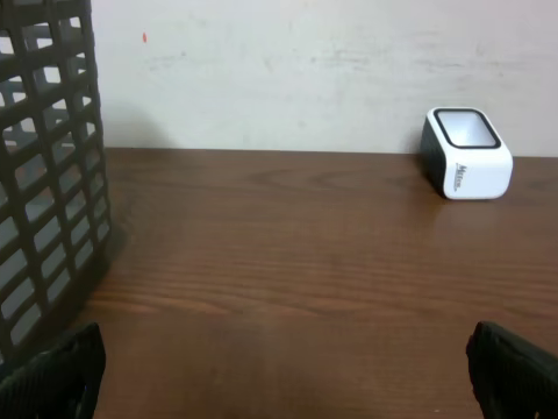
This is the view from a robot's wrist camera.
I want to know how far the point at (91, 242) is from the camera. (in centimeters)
About 31.2 cm.

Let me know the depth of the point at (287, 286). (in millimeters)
About 350 mm.

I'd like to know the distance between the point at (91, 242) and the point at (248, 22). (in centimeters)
About 37.0 cm.

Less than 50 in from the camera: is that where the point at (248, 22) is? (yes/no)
Yes.

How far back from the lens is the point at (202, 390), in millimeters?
About 261 mm.

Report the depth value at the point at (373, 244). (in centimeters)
About 40.6 cm.

